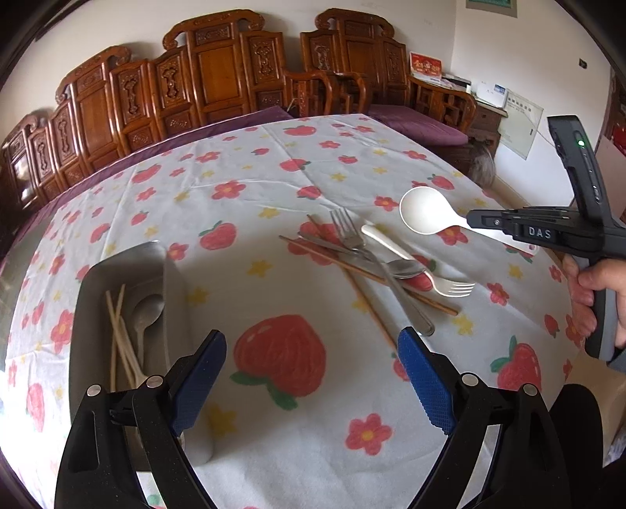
- camera-to-white plastic fork at [391, 246] distance: 267 millimeters.
- camera range to the metal tray at [171, 297]: 179 millimeters.
- the surface at [384, 99] camera range: 1179 millimeters.
- est. distance the white plastic fork at [391, 246] to the metal tray at [171, 297]: 233 millimeters.
- camera range to the surface at [268, 220]: 303 millimeters.
- further back: the surface at [231, 351] or the surface at [235, 301]: The surface at [235, 301].
- depth reading for the surface at [363, 397]: 169 millimeters.
- range to the surface at [326, 365]: 187 millimeters.
